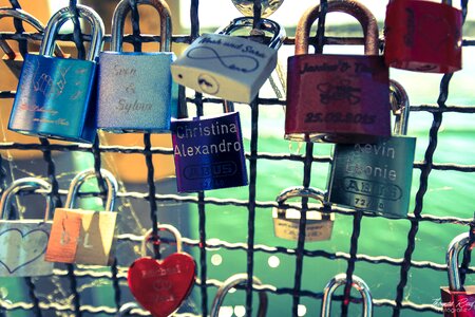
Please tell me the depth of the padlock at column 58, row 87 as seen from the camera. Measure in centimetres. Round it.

about 31 centimeters

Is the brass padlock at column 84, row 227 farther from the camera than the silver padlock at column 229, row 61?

yes

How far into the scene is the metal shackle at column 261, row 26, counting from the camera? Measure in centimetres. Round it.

about 31 centimeters

